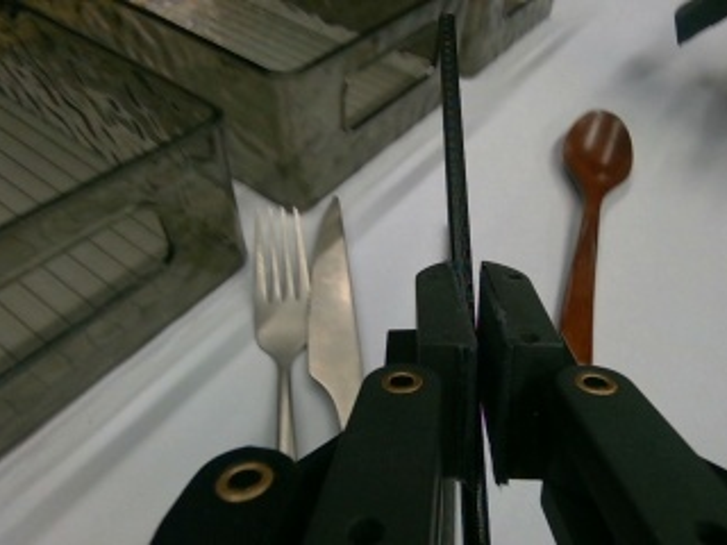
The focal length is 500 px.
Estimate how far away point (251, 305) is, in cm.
21.5
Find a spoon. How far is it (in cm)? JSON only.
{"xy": [596, 151], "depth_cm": 28.2}
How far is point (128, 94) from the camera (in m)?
0.199
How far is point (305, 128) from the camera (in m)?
0.216
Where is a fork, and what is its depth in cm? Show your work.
Position in the image: (282, 284)
Edge pixels: (256, 331), (306, 333)
Size in pixels = √((306 - 256)² + (333 - 331)²) = 50 px
Physical size ≈ 2.1 cm
Distance = focal length × physical size / size in pixels = 500 × 2.1 / 50 = 21.0 cm
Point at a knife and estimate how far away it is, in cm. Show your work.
Position in the image: (335, 369)
Edge pixels: (310, 312), (353, 312)
Size in pixels = 353 - 310 = 43 px
Physical size ≈ 1.8 cm
Distance = focal length × physical size / size in pixels = 500 × 1.8 / 43 = 20.9 cm
